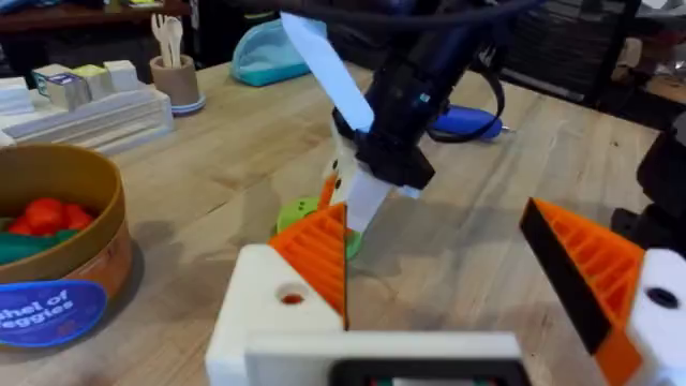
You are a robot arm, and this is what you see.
Q: Say whether point 237,183 sits closer to the lens than point 535,90 does.
A: No B: Yes
A: B: Yes
Q: How much extra depth does point 60,40 have over point 406,343?
A: 115 cm B: 232 cm
A: B: 232 cm
Q: Order point 536,42 and point 89,324 by distance to the camera: which is closest?
A: point 536,42 B: point 89,324
A: B: point 89,324
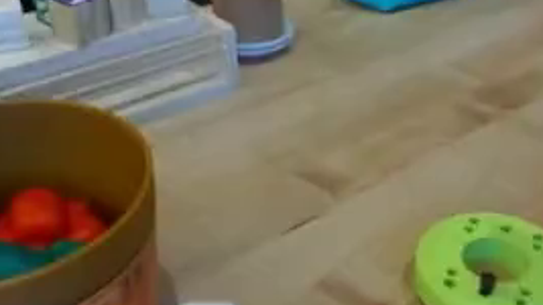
Q: Say whether point 328,82 sits closer to the lens than point 59,275 does.
A: No B: Yes
A: A: No
Q: Order point 17,141 and point 17,82 by distance to the camera: which is closest?
A: point 17,141 B: point 17,82
A: A: point 17,141
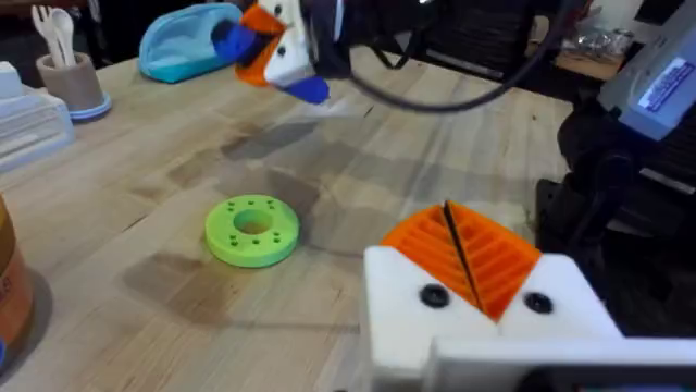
Q: Say whether point 353,215 sits closer to the lens than point 163,374 does.
A: Yes B: No
A: B: No
Q: Order point 610,20 and point 276,47 by distance to the camera: which is closest?
A: point 610,20 B: point 276,47
A: B: point 276,47
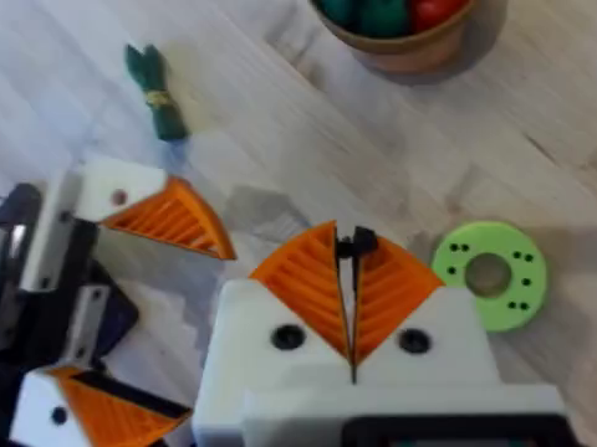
Q: Say whether point 97,399 sits closer to the lens than point 332,72 does.
A: Yes B: No
A: A: Yes
Q: Order point 404,180 and point 230,365 by distance to the camera: which is closest?
A: point 404,180 B: point 230,365
A: B: point 230,365
